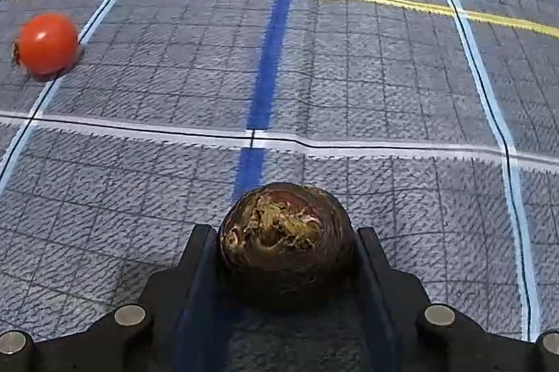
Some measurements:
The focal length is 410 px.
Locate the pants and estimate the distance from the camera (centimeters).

I can't find the pants in this picture.

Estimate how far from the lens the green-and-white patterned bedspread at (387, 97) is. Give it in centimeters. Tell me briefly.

No green-and-white patterned bedspread in view, so I can't say.

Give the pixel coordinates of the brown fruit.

(285, 245)

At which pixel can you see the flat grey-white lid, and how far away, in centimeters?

The camera can't see the flat grey-white lid from here.

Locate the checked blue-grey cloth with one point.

(350, 81)

